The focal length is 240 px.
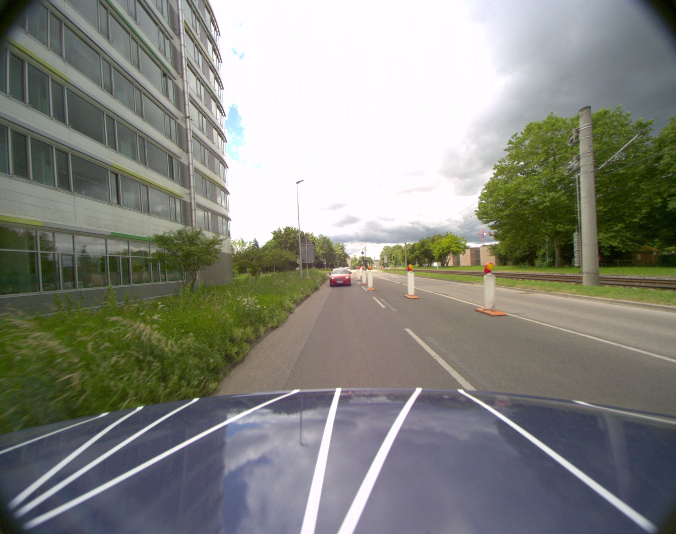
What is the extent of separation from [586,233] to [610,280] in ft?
24.5

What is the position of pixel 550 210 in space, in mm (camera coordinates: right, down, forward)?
(23515, -6602, 26399)

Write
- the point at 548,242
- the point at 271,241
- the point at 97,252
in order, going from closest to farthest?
the point at 97,252 → the point at 548,242 → the point at 271,241

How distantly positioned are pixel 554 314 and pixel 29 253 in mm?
20025

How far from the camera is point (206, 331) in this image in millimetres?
3711

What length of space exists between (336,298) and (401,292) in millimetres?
3935

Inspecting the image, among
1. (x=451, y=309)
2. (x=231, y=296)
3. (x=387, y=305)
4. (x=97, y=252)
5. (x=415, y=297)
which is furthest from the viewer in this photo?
(x=97, y=252)

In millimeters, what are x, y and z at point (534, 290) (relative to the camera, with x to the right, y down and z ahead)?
(9067, 979, 11030)

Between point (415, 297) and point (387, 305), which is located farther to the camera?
point (415, 297)

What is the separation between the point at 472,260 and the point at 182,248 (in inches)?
3165

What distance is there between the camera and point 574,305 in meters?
8.20

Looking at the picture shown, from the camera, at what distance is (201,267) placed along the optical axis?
11339 millimetres

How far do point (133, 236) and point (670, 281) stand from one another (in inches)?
1249

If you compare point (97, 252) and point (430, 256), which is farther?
point (430, 256)

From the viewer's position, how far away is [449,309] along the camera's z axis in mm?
8397

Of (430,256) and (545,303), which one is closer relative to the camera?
(545,303)

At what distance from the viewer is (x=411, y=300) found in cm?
1050

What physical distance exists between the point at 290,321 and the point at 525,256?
48.6 m

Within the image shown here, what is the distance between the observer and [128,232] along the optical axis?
1476 cm

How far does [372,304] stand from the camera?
995cm

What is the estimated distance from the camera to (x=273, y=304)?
23.8ft

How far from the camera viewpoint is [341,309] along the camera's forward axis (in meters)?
9.36

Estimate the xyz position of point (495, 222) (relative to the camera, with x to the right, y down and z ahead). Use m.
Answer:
(20.74, -6.33, 31.60)
